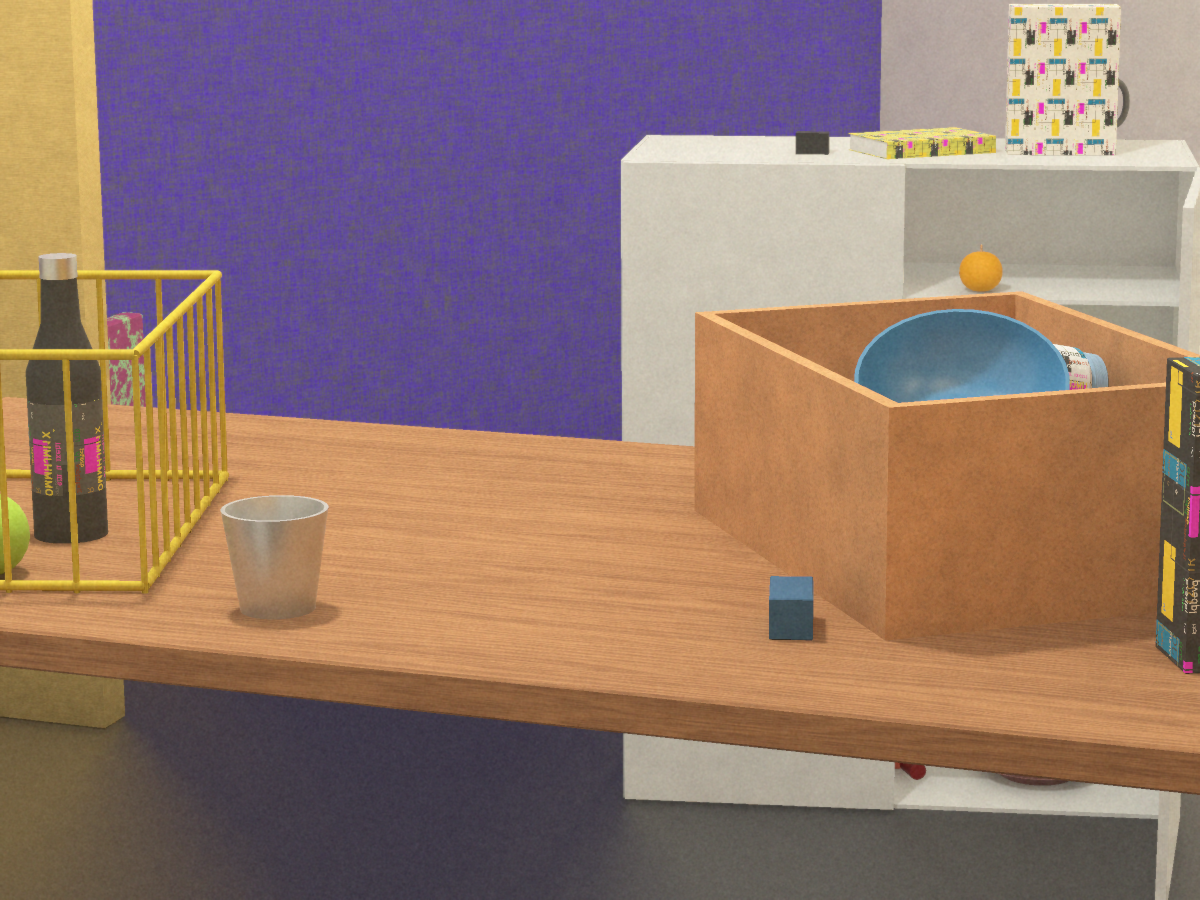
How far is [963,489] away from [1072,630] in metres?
0.134

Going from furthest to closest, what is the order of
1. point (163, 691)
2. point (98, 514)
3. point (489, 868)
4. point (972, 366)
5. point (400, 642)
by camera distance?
point (163, 691), point (489, 868), point (98, 514), point (972, 366), point (400, 642)

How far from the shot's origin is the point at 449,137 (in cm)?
609.8

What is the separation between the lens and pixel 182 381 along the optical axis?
2.299 metres

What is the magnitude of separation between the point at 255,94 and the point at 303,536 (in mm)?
3838

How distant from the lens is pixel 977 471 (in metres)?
2.014

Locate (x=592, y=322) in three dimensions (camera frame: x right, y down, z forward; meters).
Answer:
(-0.017, -0.289, 6.424)

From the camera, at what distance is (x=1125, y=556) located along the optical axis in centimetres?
206.6

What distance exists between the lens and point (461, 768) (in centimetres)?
438.1

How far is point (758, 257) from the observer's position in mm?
4025

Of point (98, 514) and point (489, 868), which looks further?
point (489, 868)

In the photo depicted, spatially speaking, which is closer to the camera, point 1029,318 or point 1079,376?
point 1079,376

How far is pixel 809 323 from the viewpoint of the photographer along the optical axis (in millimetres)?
2373

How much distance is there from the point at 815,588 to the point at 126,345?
3.206m

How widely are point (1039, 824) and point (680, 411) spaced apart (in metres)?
0.799

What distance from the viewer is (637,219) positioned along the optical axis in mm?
4036

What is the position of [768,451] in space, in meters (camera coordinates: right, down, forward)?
(0.132, 0.001, 2.213)
